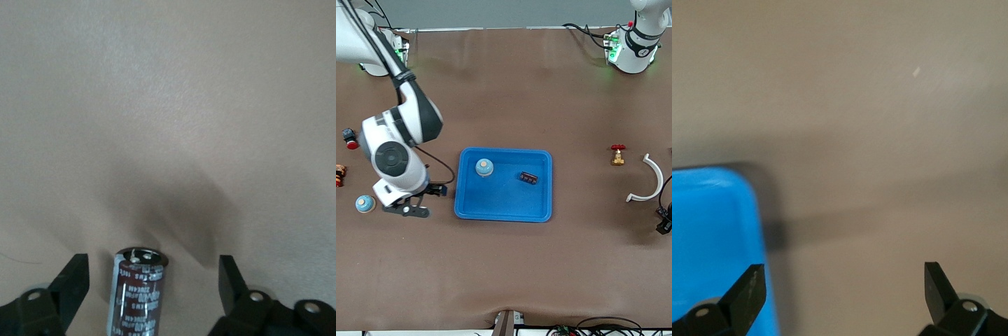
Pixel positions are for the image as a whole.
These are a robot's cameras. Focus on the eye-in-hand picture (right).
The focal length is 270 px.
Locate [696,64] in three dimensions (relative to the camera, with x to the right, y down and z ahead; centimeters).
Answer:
(-13.5, -9.8, 26.6)

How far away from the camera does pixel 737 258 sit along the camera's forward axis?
295 millimetres

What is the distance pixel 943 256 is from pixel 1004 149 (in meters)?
0.14

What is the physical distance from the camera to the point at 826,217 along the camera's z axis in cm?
29.5

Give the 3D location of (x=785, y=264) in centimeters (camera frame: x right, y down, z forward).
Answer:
(-5.9, 10.6, 30.3)

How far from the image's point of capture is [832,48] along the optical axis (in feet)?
0.87

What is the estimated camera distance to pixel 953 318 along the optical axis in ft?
0.31

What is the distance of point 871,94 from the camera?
0.27 m

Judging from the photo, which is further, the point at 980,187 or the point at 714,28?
the point at 980,187

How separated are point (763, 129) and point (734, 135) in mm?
29

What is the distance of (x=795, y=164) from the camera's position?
0.28 metres

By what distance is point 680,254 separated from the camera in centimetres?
29.4

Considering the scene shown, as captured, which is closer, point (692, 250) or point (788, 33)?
point (788, 33)

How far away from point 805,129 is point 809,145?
0.057 ft

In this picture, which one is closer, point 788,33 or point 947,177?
point 788,33

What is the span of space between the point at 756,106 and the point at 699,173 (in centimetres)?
8.1

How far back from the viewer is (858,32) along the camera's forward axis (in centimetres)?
26.2

